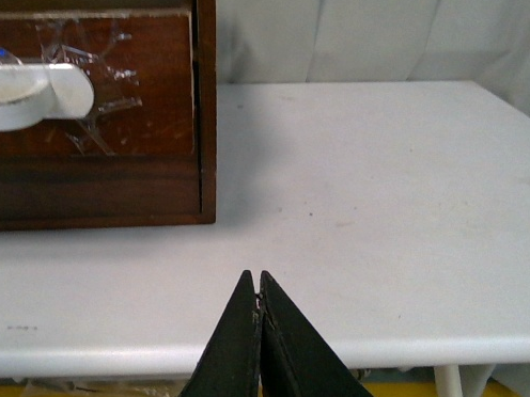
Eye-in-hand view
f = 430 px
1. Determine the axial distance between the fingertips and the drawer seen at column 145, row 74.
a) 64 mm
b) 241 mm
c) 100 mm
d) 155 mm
d
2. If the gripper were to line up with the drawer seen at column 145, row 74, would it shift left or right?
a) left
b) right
a
